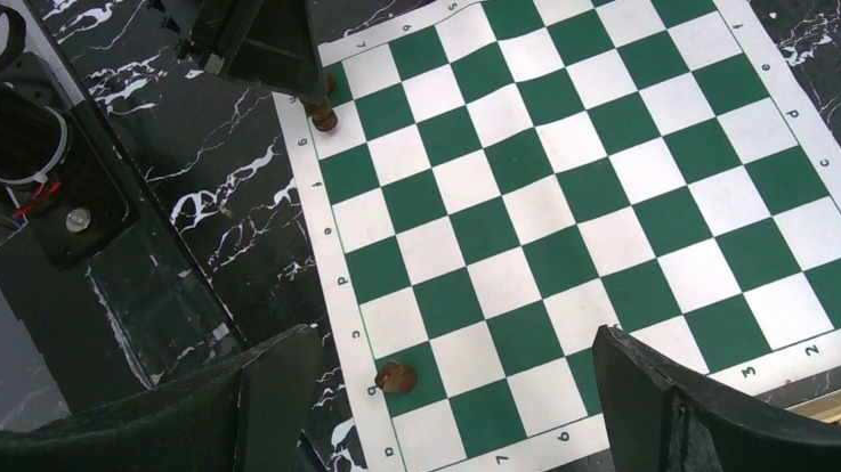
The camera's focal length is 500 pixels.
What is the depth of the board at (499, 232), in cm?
31.7
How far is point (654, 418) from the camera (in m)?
0.10
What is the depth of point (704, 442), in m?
0.08
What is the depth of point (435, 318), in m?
0.31
